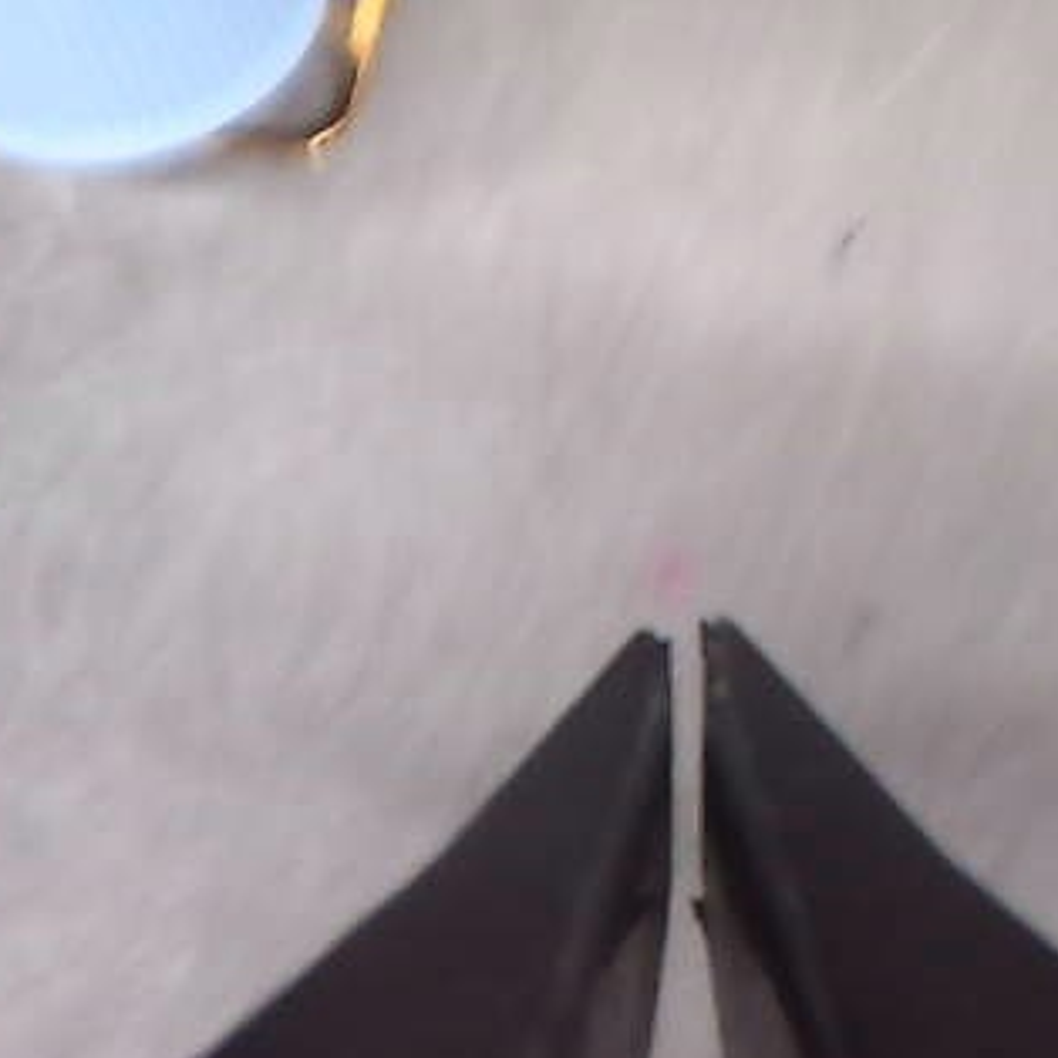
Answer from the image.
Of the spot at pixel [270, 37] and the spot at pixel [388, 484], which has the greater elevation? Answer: The spot at pixel [270, 37]
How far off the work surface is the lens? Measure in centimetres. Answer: ~28 cm
